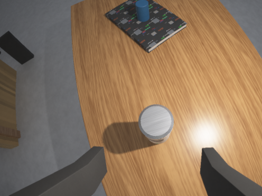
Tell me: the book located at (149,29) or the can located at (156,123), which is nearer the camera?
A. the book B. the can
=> B
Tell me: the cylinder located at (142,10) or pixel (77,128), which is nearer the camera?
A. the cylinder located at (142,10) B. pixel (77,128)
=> A
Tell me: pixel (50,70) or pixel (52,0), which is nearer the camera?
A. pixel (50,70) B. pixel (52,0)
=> A
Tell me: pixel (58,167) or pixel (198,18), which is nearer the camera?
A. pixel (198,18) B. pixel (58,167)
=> A
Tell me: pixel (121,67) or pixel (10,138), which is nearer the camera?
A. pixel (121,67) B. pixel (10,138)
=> A
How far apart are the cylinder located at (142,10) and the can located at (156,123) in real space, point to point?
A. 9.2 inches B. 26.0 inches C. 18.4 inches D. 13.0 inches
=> D
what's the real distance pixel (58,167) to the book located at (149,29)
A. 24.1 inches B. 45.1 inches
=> B
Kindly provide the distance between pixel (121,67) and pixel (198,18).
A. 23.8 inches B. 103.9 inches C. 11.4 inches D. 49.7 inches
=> C
